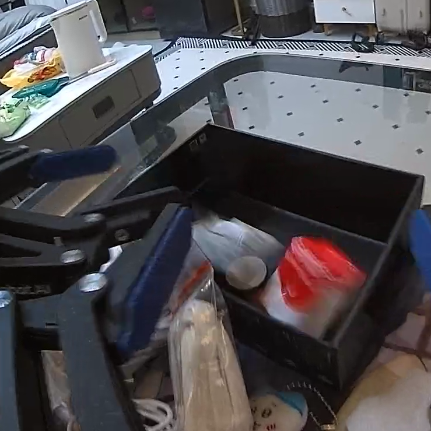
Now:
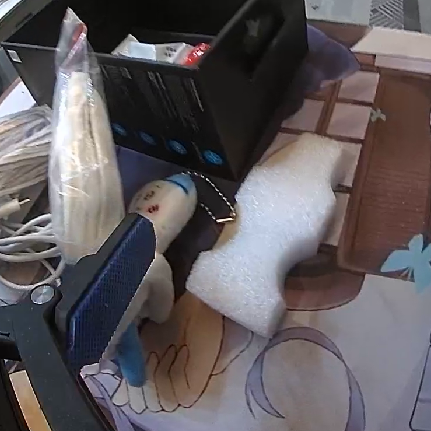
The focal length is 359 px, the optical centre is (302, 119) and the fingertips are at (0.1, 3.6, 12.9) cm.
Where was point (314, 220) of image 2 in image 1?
out of view
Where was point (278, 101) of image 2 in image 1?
[384, 315]
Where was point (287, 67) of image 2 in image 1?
[396, 281]
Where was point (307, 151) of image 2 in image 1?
[411, 384]
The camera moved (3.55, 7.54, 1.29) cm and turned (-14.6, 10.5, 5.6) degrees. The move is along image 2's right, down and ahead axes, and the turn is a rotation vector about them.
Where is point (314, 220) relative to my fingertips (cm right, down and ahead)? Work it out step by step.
Match in image 1: out of view, so can't triangulate
Estimated depth ≈ 13.9 cm
Right of the camera = (x - centre x) · depth / focal length = (314 - 302) · 13.9 / 359 = 0.5 cm
Down from the camera = (y - centre y) · depth / focal length = (220 - 119) · 13.9 / 359 = 3.9 cm
From the fingertips = (right, down, depth) - fingertips = (0.5, 3.9, 13.9) - (0.1, 3.6, 12.9) = (0.4, 0.3, 1.0) cm
Between the fingers? maybe
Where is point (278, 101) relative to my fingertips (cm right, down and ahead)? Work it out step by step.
Match in image 1: (384, 315)
Lens distortion: too large to triangulate
Estimated depth ≈ 21.2 cm
Right of the camera = (x - centre x) · depth / focal length = (278 - 302) · 21.2 / 359 = -1.4 cm
Down from the camera = (y - centre y) · depth / focal length = (101 - 119) · 21.2 / 359 = -1.1 cm
From the fingertips = (right, down, depth) - fingertips = (-1.4, -1.1, 21.2) - (0.1, 3.6, 12.9) = (-1.5, -4.7, 8.3) cm
Between the fingers? no
